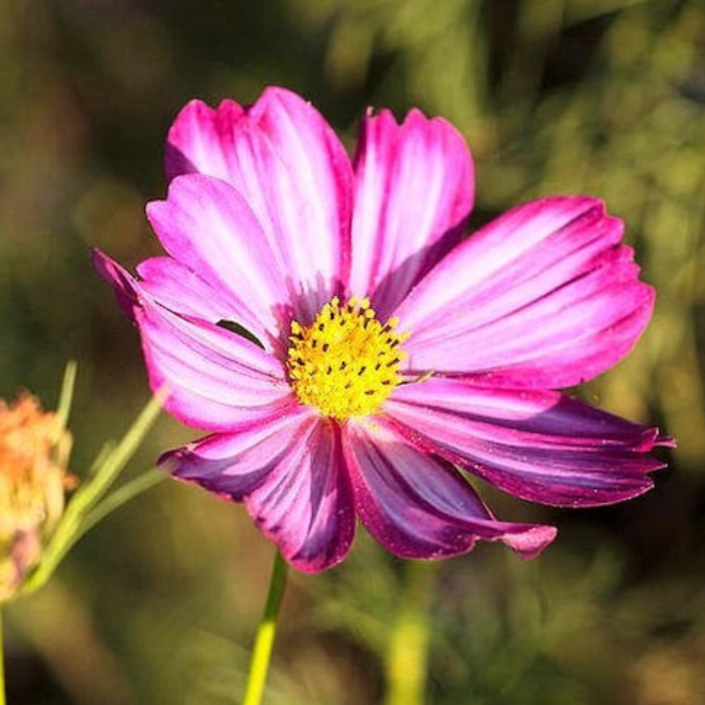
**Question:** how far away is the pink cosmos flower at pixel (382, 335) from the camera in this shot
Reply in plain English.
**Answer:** Somewhere near 289 mm.

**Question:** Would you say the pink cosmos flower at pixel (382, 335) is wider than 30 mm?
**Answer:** yes

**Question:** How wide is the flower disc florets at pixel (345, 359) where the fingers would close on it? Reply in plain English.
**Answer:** roughly 15 mm

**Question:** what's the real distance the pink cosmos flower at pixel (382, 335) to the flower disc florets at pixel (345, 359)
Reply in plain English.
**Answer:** Approximately 9 mm.

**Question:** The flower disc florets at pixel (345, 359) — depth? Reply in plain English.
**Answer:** I'd say 282 mm.

